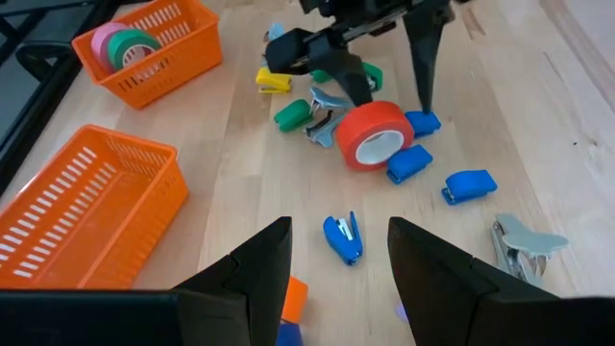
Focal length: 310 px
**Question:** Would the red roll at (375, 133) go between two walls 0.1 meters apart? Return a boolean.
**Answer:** True

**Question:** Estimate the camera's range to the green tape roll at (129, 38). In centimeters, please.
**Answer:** 35.3 centimeters

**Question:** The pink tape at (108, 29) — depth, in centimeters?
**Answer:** 36.1 centimeters

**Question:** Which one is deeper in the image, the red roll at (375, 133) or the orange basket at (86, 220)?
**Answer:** The orange basket

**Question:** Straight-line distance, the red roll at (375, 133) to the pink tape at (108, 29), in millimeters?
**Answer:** 341 millimeters

